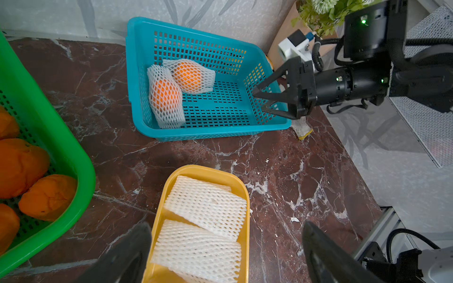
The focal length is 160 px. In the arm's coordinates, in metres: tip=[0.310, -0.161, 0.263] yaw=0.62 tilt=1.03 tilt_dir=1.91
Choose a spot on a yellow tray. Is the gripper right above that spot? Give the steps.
Yellow tray: pixel (192, 172)
Spot straight below the gripper: (175, 232)
Offset right in the picture ≈ 0.018 m
Offset up in the picture ≈ 0.094 m
Picture right, in the arm's axes = (cos(yaw), sin(yaw)) = (cos(0.62), sin(0.62)) = (0.814, 0.581)
Picture up, in the arm's axes = (-sin(yaw), cos(yaw)) = (-0.581, 0.814)
Move = offset right * picture right + offset up * picture up = 0.018 * (0.814, 0.581) + 0.094 * (-0.581, 0.814) = (-0.040, 0.087) m
Goal = tip + move = (0.310, -0.161) + (-0.040, 0.087) = (0.270, -0.074) m
Distance to move = sqrt((-0.040)^2 + 0.087^2) = 0.096 m
Lined up (within 0.02 m)? 0.096 >= 0.02, so no
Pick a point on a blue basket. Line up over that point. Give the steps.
Blue basket: pixel (224, 112)
Spot straight below the gripper: (175, 232)
Offset right in the picture ≈ 0.103 m
Offset up in the picture ≈ 0.285 m
Picture right, in the arm's axes = (cos(yaw), sin(yaw)) = (cos(0.62), sin(0.62)) = (0.814, 0.581)
Picture up, in the arm's axes = (-sin(yaw), cos(yaw)) = (-0.581, 0.814)
Move = offset right * picture right + offset up * picture up = 0.103 * (0.814, 0.581) + 0.285 * (-0.581, 0.814) = (-0.082, 0.292) m
Goal = tip + move = (0.310, -0.161) + (-0.082, 0.292) = (0.228, 0.131) m
Distance to move = sqrt((-0.082)^2 + 0.292^2) = 0.303 m
Lined up to begin with (within 0.02 m)? 0.303 >= 0.02, so no
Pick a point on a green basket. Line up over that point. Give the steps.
Green basket: pixel (54, 138)
Spot straight below the gripper: (175, 232)
Offset right in the picture ≈ -0.175 m
Offset up in the picture ≈ 0.103 m
Picture right, in the arm's axes = (cos(yaw), sin(yaw)) = (cos(0.62), sin(0.62)) = (0.814, 0.581)
Picture up, in the arm's axes = (-sin(yaw), cos(yaw)) = (-0.581, 0.814)
Move = offset right * picture right + offset up * picture up = -0.175 * (0.814, 0.581) + 0.103 * (-0.581, 0.814) = (-0.202, -0.018) m
Goal = tip + move = (0.310, -0.161) + (-0.202, -0.018) = (0.108, -0.179) m
Distance to move = sqrt((-0.202)^2 + (-0.018)^2) = 0.203 m
Lined up to begin with (within 0.02 m)? 0.203 >= 0.02, so no
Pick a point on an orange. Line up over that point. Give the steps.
Orange: pixel (44, 202)
Spot straight below the gripper: (175, 232)
Offset right in the picture ≈ -0.168 m
Offset up in the picture ≈ 0.031 m
Picture right, in the arm's axes = (cos(yaw), sin(yaw)) = (cos(0.62), sin(0.62)) = (0.814, 0.581)
Picture up, in the arm's axes = (-sin(yaw), cos(yaw)) = (-0.581, 0.814)
Move = offset right * picture right + offset up * picture up = -0.168 * (0.814, 0.581) + 0.031 * (-0.581, 0.814) = (-0.155, -0.072) m
Goal = tip + move = (0.310, -0.161) + (-0.155, -0.072) = (0.155, -0.233) m
Distance to move = sqrt((-0.155)^2 + (-0.072)^2) = 0.171 m
Lined up to begin with (within 0.02 m)? 0.171 >= 0.02, so no
